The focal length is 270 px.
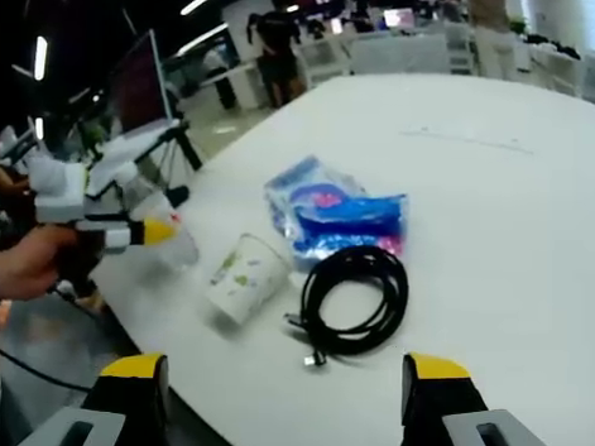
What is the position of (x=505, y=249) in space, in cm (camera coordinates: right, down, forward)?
(23.7, 2.5, 23.5)

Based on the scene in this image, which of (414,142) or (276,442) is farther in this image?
(414,142)

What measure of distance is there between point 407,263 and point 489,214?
5.54 inches

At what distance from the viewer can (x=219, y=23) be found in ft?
11.844

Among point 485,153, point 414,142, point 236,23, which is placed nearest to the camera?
point 485,153

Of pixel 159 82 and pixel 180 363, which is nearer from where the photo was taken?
pixel 180 363

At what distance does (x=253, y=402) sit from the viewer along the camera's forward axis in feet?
0.648

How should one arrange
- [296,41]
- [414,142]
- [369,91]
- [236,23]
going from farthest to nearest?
1. [236,23]
2. [296,41]
3. [369,91]
4. [414,142]

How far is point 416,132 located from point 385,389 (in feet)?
1.571

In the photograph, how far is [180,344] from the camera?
0.869 ft

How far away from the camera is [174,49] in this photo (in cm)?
375.9

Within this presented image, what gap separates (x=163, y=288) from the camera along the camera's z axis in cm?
34.8

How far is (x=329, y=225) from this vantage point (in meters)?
0.301

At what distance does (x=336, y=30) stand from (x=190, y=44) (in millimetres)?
2658

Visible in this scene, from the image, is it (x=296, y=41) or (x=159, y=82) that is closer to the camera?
(x=159, y=82)

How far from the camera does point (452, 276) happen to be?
23.8 centimetres

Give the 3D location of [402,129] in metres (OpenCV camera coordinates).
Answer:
(0.223, -0.198, 0.512)

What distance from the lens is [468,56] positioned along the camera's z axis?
2021 mm

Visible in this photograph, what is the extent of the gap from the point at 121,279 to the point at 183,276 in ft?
0.508

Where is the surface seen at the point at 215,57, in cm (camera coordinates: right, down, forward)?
(-137.0, -294.3, 390.7)

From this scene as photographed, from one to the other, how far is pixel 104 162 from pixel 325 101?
0.708 meters

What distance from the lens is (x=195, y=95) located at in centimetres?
408.7

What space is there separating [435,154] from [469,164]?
6.6 cm
